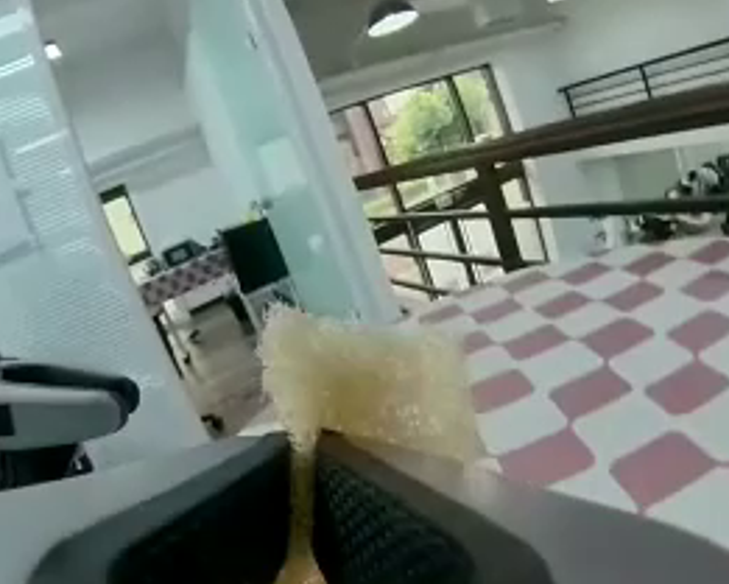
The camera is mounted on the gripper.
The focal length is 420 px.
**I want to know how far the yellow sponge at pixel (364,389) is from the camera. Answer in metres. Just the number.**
0.120

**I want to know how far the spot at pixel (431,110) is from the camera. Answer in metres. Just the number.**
5.160

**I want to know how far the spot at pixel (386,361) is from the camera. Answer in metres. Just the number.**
0.123

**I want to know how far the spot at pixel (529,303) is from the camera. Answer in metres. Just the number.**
0.715

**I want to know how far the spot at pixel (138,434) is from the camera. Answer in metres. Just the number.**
1.467

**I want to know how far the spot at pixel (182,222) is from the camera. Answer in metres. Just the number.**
3.844

